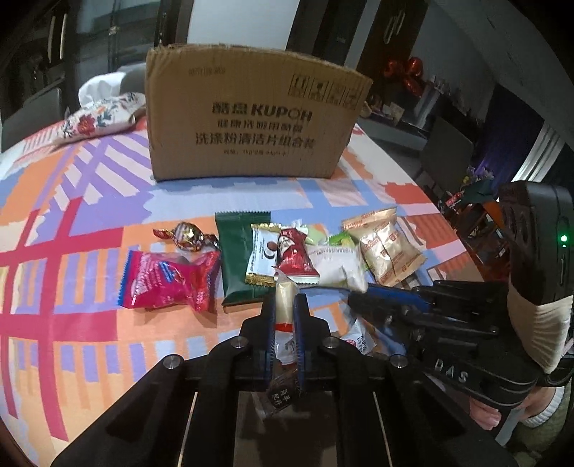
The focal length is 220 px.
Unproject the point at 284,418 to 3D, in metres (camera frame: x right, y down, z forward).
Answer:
(0.000, 0.117, 0.115)

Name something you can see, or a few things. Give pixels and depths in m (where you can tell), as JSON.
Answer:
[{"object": "cream wafer packet", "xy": [285, 309], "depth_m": 0.122}, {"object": "pink packet", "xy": [169, 280], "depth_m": 0.134}, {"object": "dark green packet", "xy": [240, 259], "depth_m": 0.175}, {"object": "foil candy", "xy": [187, 234], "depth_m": 0.169}, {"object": "cardboard box", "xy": [251, 115], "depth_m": 0.191}, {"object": "floral cushion", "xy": [97, 119]}]

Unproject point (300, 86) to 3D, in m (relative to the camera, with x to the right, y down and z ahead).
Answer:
(0.015, -0.154, 0.175)

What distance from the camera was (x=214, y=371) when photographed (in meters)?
0.06

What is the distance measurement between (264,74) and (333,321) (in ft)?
0.74

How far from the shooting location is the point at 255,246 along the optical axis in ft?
0.58

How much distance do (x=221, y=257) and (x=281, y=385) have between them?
0.351 ft

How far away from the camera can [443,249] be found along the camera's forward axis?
26.8 cm

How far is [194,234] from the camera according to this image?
17.1cm

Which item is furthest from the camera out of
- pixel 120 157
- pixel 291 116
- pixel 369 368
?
pixel 120 157

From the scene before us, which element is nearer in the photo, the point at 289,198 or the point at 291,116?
the point at 291,116

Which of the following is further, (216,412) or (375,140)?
(375,140)

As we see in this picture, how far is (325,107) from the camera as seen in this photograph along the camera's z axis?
7.93 inches

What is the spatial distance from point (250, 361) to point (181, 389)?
0.090ft

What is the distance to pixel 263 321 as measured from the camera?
9.3cm

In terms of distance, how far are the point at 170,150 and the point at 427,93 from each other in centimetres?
344.9

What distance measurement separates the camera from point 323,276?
0.564 ft

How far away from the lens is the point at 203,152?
0.21m
